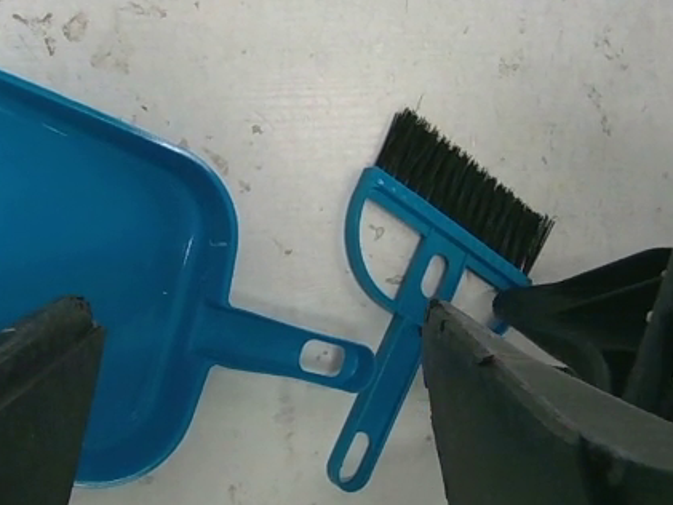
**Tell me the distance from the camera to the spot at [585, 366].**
~26.0 cm

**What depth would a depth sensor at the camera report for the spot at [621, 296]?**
~27.9 cm

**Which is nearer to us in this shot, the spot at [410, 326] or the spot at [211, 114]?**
the spot at [211, 114]

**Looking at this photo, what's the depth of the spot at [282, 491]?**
~28.4 cm

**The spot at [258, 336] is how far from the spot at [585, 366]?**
~12.0 cm

